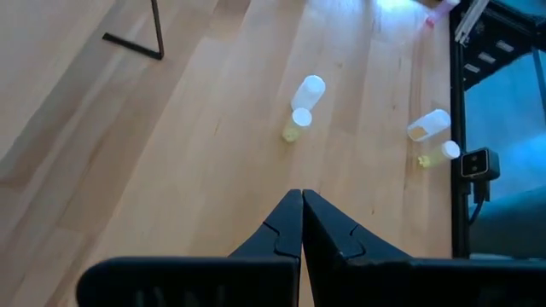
Q: Which horizontal direction in the image must a gripper holding the white-topped bottle near [310, 92] go to deliver it to the white cap near [450, 147], right or left?
(A) left
(B) right
A: B
Q: Keeping the white cap near [450, 147] visible while masking the white-topped bottle near [310, 92], from which side of the image should a card slide in: right or left?
(A) right
(B) left
A: B
